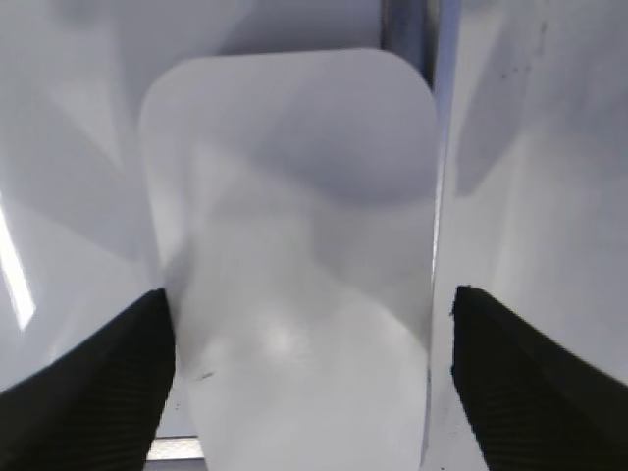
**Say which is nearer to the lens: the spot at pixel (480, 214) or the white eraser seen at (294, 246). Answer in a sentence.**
Of the spot at pixel (480, 214) and the white eraser seen at (294, 246), the one in front from the camera's view is the white eraser seen at (294, 246).

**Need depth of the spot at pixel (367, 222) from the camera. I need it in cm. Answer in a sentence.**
In camera coordinates, the spot at pixel (367, 222) has a depth of 11.0 centimeters.

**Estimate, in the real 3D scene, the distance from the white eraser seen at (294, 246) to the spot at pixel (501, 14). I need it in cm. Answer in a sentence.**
The distance of the white eraser seen at (294, 246) from the spot at pixel (501, 14) is about 8.1 centimeters.

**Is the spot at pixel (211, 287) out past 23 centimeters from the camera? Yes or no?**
No

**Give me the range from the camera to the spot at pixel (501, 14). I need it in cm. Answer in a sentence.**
The camera sees the spot at pixel (501, 14) at a depth of 12.6 centimeters.

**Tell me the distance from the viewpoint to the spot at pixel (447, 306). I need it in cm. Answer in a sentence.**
Looking through the camera, the spot at pixel (447, 306) is about 16.8 centimeters away.

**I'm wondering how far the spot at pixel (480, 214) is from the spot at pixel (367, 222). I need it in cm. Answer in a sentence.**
The distance from the spot at pixel (367, 222) to the spot at pixel (480, 214) is 5.8 centimeters.

